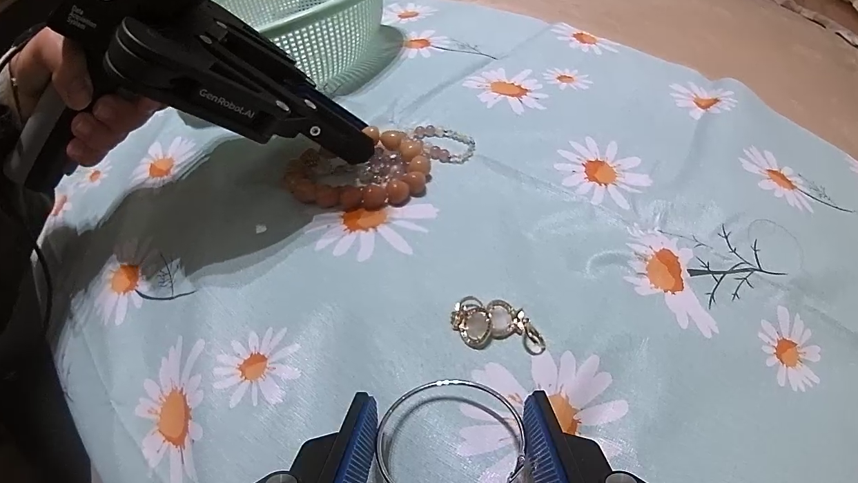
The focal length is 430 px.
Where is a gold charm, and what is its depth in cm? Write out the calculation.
Location: (478, 323)
Edge pixels: (450, 320), (535, 328)
Size in the image = sqrt((535 - 450)^2 + (328 - 320)^2) = 85 px
Real size: about 3.3 cm
Depth = focal length * real size / size in the image = 430 * 3.3 / 85 = 16.7 cm
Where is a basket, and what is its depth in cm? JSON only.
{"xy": [320, 8], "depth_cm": 22.0}
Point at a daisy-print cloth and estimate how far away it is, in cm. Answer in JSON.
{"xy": [754, 320], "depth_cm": 15.7}
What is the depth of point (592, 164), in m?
0.222
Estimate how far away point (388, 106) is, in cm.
26.6
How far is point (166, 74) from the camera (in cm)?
11.4
